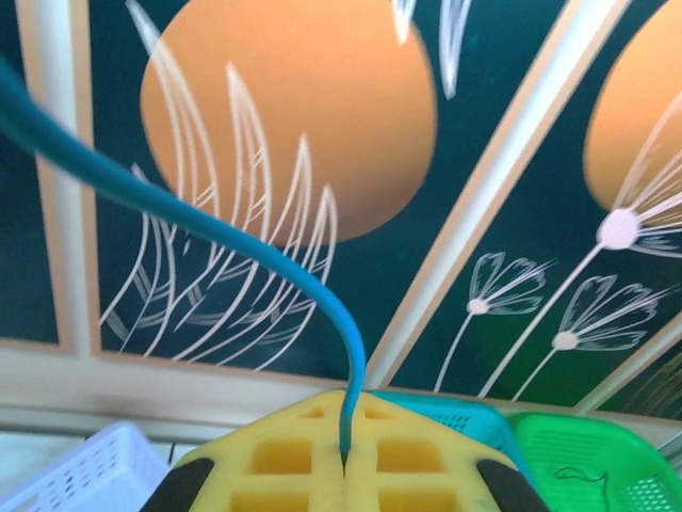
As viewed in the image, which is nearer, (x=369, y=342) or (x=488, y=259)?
(x=488, y=259)

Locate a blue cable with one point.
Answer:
(213, 229)

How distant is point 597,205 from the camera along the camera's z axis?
0.400m

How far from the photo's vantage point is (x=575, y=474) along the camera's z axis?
66.7cm

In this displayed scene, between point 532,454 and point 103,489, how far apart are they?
0.589 m

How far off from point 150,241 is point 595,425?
68.0 cm

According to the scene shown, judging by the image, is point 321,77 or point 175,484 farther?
point 321,77

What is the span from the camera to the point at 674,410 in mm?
666

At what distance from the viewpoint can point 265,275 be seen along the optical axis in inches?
16.65

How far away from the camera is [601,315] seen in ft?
1.655

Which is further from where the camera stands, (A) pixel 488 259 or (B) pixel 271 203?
(A) pixel 488 259

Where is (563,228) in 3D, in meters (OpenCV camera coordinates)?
(0.222, -0.029, 0.415)

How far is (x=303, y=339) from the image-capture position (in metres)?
0.487

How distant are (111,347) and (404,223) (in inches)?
13.85

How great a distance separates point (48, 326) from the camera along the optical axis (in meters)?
0.443

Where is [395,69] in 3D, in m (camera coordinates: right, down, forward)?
(0.042, -0.139, 0.309)

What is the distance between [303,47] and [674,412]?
2.575 feet

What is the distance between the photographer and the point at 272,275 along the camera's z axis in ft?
1.390
